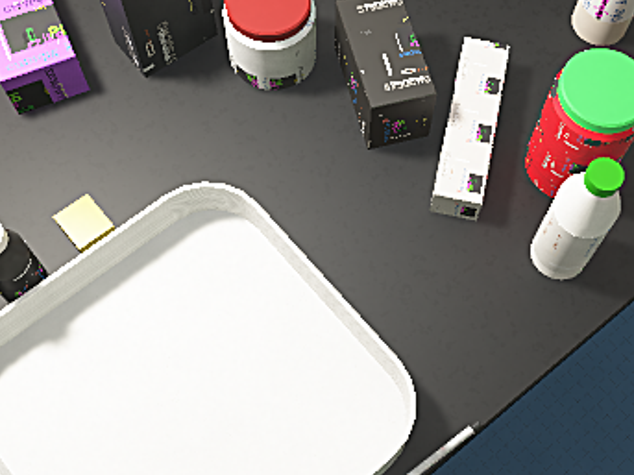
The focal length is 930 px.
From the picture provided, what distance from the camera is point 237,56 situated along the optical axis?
3.030 feet

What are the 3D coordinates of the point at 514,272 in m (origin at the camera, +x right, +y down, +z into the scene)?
(0.190, 0.034, 0.876)

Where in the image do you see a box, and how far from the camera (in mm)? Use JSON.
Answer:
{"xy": [470, 130], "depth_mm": 895}

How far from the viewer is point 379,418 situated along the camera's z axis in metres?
0.819

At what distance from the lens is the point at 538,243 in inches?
33.50

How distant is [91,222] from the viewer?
0.869m

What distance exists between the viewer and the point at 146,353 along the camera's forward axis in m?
0.846

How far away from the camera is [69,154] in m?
0.932

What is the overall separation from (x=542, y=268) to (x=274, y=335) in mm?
260

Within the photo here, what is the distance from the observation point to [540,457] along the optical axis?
146.1 cm

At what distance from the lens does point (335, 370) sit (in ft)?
2.746

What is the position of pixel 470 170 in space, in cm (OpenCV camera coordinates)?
(14.7, -6.3, 87.7)
